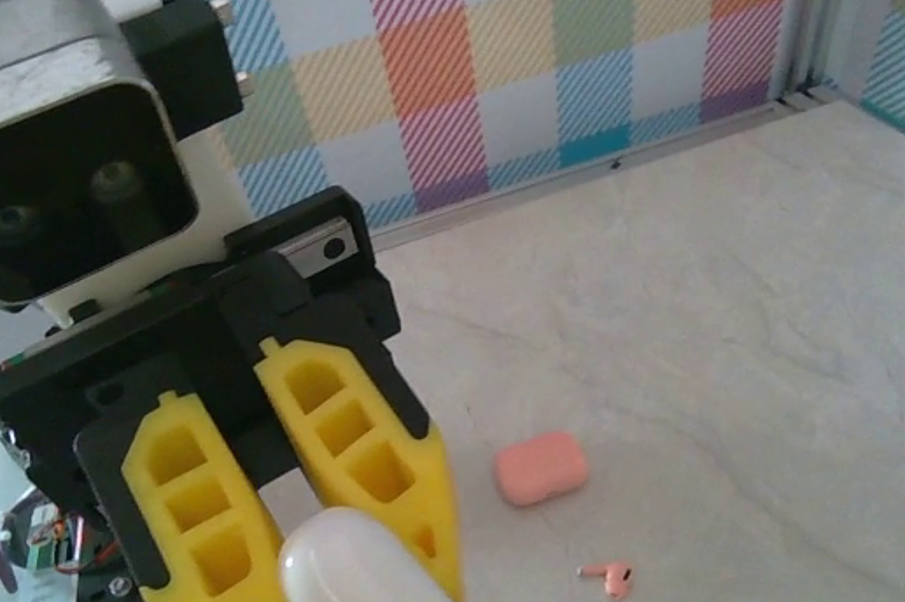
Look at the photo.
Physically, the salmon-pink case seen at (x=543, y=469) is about 0.063 m in length.
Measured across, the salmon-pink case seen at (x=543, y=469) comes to 0.042 m.
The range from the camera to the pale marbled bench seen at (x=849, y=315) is 0.517 m.
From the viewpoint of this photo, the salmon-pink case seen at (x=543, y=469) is 0.454 m away.
